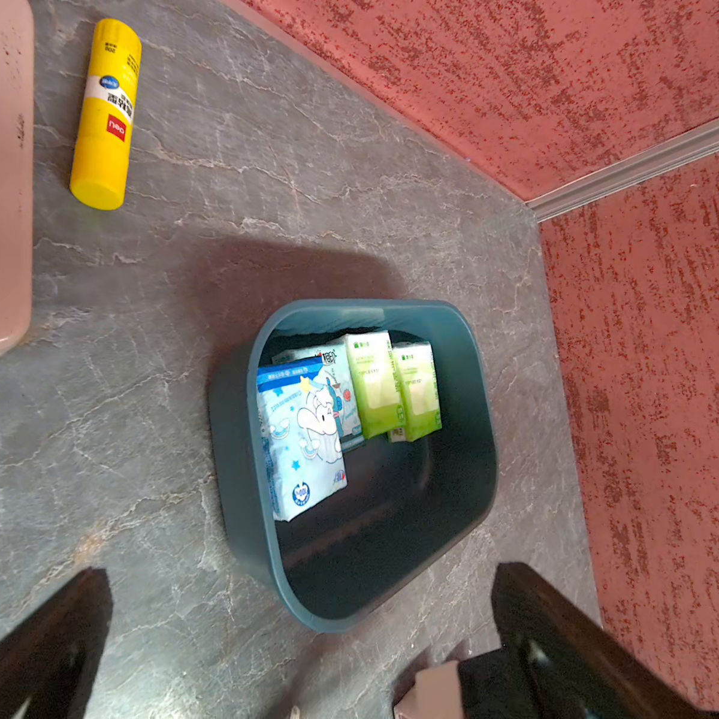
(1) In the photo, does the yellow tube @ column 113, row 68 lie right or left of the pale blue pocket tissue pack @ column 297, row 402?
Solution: Left
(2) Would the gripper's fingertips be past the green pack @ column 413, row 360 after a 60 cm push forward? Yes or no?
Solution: Yes
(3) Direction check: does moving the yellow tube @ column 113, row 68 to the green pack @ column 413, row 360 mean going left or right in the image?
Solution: Right
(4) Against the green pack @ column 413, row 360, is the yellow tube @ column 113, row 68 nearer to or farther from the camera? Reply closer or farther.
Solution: Closer
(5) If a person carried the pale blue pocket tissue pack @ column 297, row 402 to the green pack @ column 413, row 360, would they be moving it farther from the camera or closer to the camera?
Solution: Farther
